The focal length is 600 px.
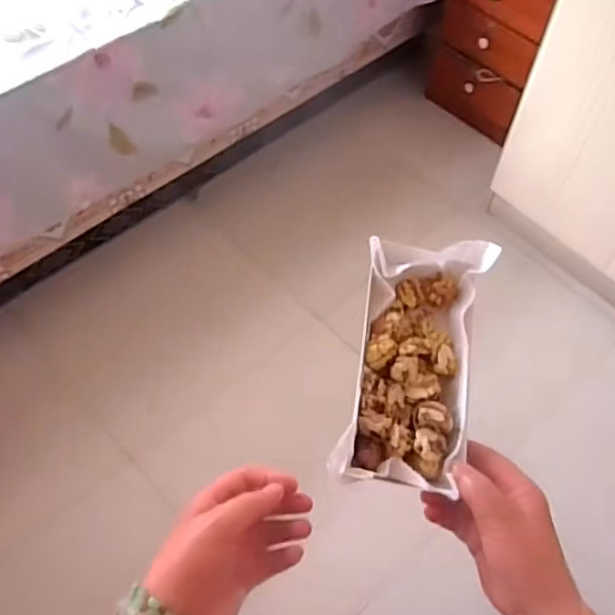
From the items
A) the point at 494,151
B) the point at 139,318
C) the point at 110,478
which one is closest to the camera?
the point at 110,478

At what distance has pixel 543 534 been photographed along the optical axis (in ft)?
1.271

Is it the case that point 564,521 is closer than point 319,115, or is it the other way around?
point 564,521

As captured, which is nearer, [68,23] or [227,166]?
[68,23]

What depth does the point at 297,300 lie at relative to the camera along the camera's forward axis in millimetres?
1414

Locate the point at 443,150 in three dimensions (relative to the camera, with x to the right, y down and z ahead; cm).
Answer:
(37.7, -43.2, 169.4)

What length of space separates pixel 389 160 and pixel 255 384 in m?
0.783

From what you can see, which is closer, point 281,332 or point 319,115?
point 281,332

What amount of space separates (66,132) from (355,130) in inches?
34.30

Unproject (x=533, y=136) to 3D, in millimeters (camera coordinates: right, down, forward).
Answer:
(552, -413, 1487)

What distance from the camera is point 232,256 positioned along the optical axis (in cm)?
156.2

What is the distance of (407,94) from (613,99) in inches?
27.49

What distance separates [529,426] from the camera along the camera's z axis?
1771 mm

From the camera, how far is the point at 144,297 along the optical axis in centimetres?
152.8

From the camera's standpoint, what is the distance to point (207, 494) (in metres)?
0.402

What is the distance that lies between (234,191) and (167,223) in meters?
0.210

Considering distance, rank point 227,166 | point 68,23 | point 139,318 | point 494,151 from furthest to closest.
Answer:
point 227,166 → point 494,151 → point 139,318 → point 68,23

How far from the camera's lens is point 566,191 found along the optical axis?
4.955 feet

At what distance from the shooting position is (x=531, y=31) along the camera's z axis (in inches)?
60.80

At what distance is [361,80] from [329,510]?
1.314 metres

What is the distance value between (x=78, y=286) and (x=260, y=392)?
0.591m

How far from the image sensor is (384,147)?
1758mm

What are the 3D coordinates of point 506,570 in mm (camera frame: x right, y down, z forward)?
(131, 173, 381)
